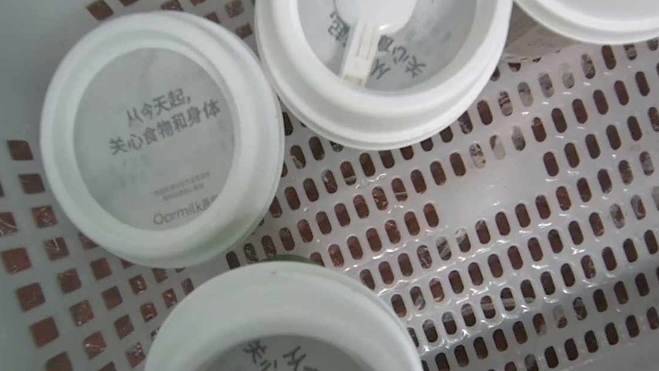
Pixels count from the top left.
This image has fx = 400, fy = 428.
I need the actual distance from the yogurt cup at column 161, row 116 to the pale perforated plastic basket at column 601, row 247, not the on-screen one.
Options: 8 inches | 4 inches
8 inches
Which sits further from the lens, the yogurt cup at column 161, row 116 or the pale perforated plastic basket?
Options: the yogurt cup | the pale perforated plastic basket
the pale perforated plastic basket
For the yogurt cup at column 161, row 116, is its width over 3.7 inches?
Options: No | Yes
No
